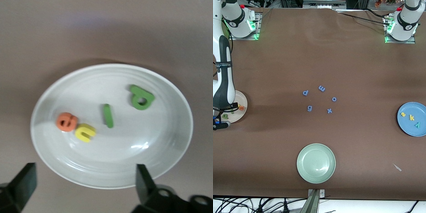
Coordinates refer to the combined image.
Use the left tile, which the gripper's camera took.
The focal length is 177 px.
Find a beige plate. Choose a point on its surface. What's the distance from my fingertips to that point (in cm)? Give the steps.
Where the fingertips would meet: at (87, 168), depth ≈ 16.4 cm
Beige plate: at (162, 149), depth ≈ 24.8 cm
Forward = object depth - fingertip depth = 24.8 - 16.4 = 8.4 cm
Right of the fingertips ≈ 10.0 cm
Down from the fingertips ≈ 0.5 cm
Distance = √(forward² + right² + down²) = √(8.4² + 10.0² + 0.5²) = 13.1 cm
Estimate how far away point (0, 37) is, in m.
0.184
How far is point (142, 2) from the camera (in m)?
0.168
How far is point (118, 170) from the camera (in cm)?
27.5
